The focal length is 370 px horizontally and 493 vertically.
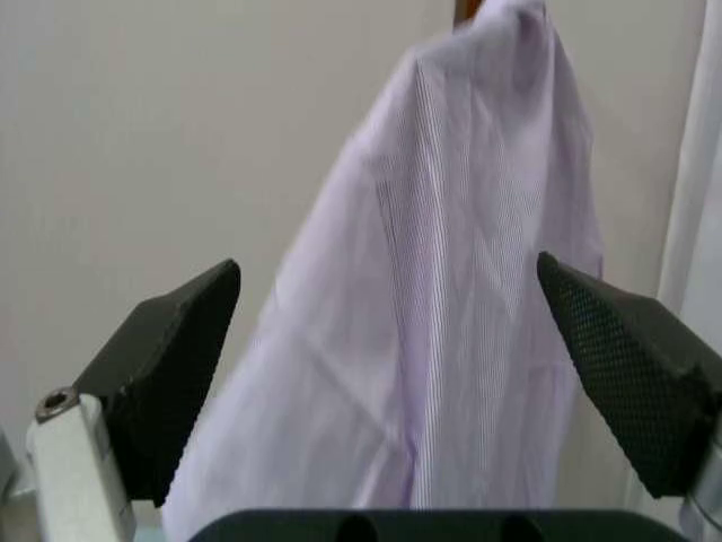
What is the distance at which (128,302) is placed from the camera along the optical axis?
0.514 meters

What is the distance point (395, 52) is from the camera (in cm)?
51.9

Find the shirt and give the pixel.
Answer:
[474, 283]
